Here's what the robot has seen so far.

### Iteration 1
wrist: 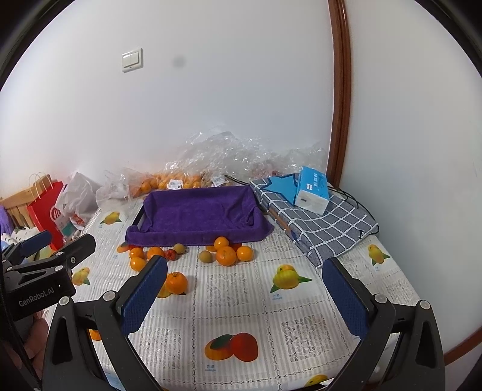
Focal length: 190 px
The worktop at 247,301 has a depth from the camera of 11.8 inches.
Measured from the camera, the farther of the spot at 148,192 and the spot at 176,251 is the spot at 148,192.
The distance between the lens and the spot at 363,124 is 20.7 inches.
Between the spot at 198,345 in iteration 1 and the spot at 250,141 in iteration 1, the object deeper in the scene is the spot at 250,141 in iteration 1.
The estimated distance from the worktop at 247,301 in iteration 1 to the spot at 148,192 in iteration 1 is 21.3 inches.

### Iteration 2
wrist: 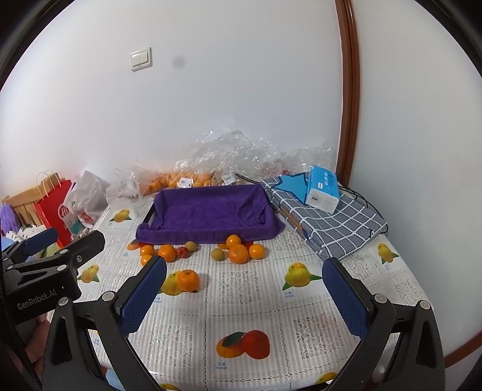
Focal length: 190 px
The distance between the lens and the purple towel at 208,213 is 20.2 inches.
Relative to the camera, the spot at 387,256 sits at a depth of 13.5 inches.
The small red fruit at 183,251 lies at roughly 15.0 inches from the camera.
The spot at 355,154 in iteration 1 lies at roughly 24.1 inches from the camera.

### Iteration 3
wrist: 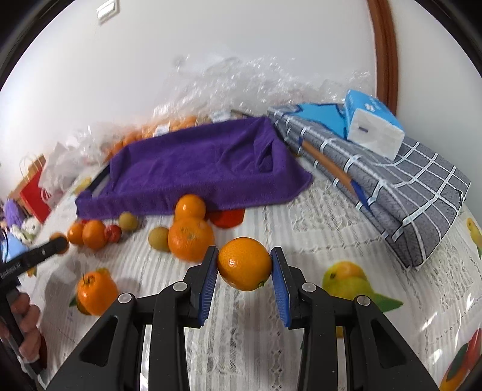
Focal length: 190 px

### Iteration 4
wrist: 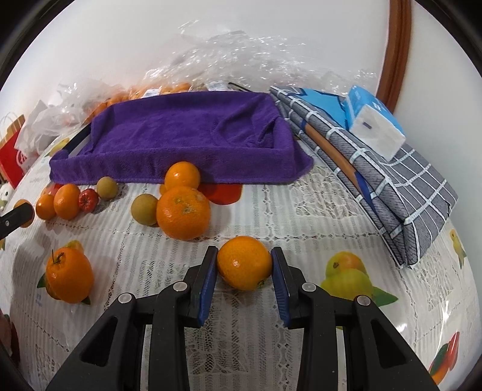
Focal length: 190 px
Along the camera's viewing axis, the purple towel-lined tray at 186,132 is 9.4 inches out.
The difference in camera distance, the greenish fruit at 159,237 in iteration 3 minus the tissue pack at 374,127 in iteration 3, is -1.4 inches.

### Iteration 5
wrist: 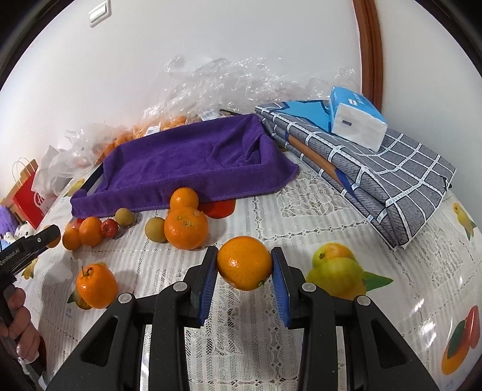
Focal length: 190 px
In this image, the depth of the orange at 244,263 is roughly 3.9 inches.

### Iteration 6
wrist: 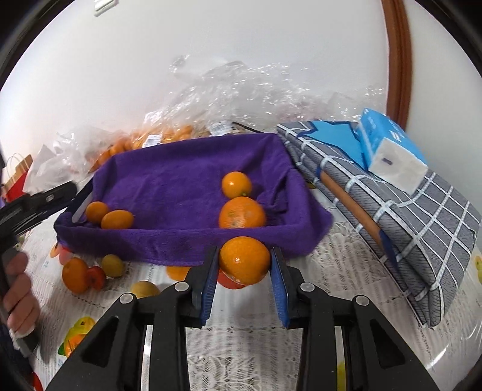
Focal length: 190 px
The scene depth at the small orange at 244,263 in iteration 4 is 3.9 inches.
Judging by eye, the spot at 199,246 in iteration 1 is 16.4 inches from the camera.
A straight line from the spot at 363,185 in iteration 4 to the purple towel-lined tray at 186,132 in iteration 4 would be 9.1 inches long.
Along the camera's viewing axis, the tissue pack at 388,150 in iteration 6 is 6.7 inches out.
